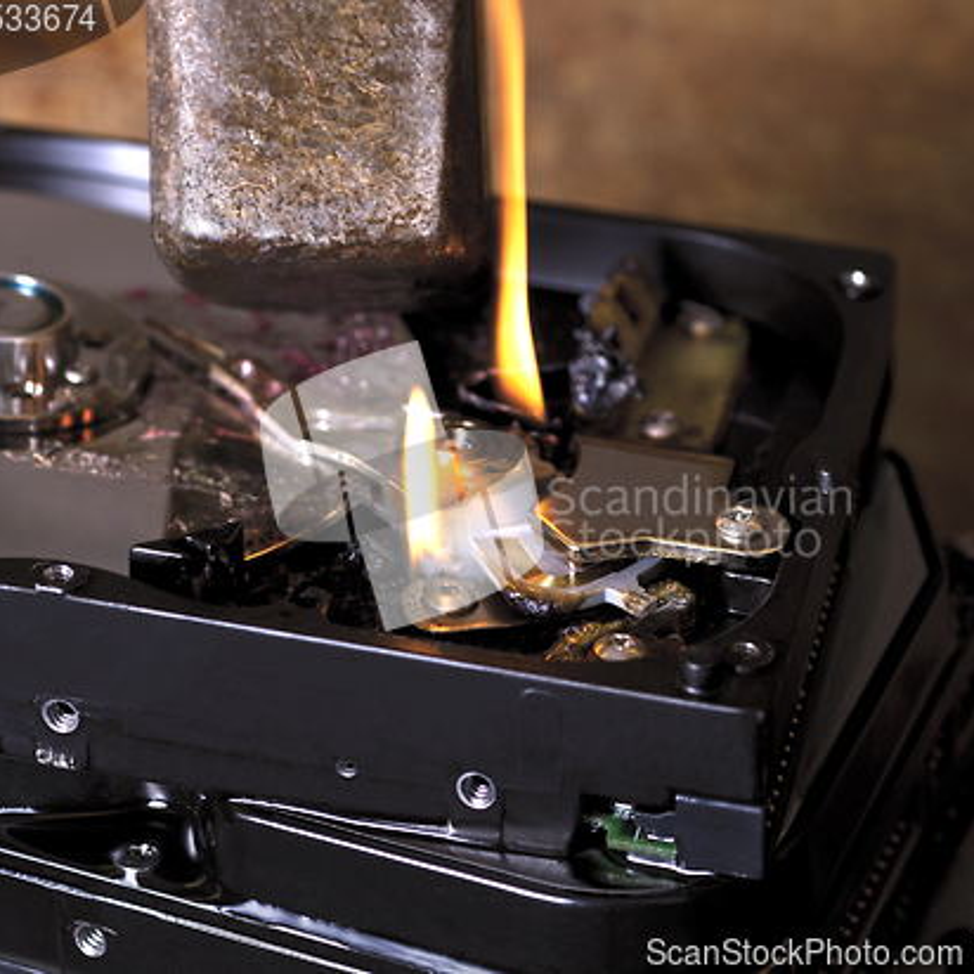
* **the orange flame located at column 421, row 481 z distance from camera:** 23.7 cm.
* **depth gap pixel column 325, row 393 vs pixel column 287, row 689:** 3.6 cm.
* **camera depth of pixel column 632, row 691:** 20.8 cm.
